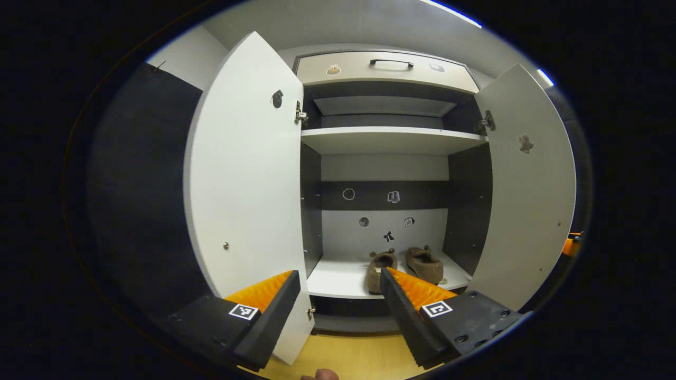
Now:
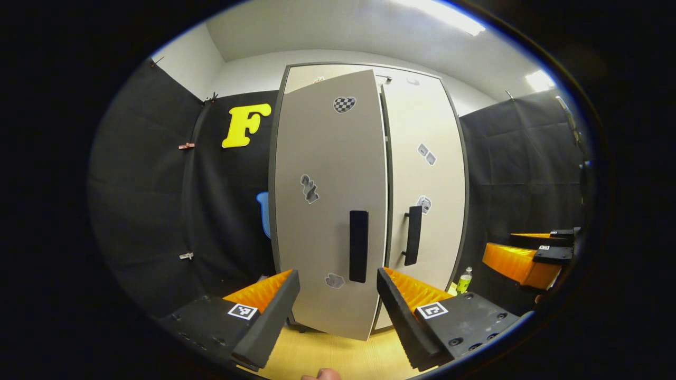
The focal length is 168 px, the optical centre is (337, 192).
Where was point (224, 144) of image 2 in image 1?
hidden
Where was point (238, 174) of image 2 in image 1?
hidden
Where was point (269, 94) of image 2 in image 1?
hidden
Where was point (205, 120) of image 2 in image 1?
hidden
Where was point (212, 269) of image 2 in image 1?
hidden
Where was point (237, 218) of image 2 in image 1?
hidden
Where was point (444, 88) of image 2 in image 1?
[472, 76]
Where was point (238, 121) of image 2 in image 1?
hidden
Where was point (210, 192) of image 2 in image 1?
hidden
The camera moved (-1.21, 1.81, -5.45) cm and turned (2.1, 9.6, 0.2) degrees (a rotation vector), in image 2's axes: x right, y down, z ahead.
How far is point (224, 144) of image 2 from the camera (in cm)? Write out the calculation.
Same point in image 1: hidden, so can't triangulate
Estimated depth ~ 82.1 cm
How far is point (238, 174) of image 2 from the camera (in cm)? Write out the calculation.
Same point in image 1: hidden, so can't triangulate
Estimated depth ~ 85.4 cm
